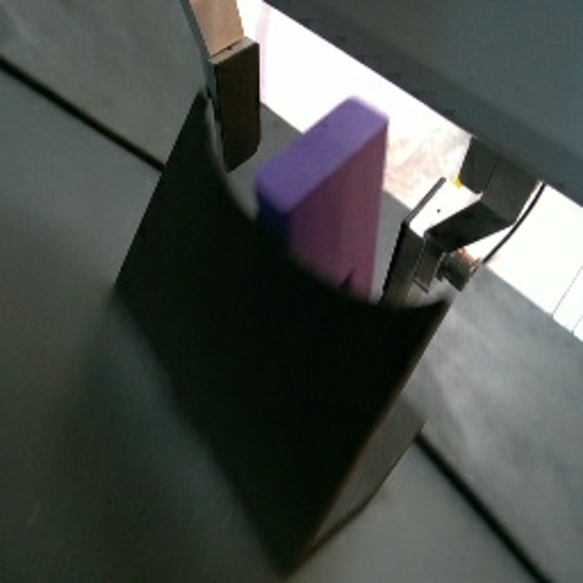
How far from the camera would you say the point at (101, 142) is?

Close to 34.3 centimeters.

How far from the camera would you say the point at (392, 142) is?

Close to 56.7 centimeters.

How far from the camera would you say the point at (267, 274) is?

Close to 12.0 centimeters.

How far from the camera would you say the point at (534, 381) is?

Close to 32.5 centimeters.

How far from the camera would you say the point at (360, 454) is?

Close to 9.9 centimeters.

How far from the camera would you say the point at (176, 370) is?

Close to 13.6 centimeters.

